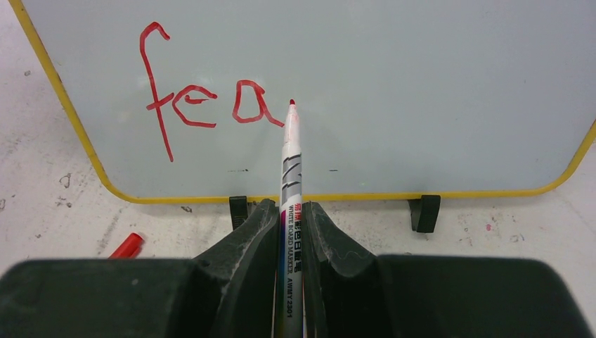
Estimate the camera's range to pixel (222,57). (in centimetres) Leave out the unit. 17.3
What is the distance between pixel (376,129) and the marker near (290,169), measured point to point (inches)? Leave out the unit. 3.3
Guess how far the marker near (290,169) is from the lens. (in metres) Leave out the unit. 0.142
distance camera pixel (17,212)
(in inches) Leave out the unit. 10.7
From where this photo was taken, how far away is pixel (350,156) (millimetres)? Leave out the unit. 211
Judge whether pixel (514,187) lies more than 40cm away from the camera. Nope
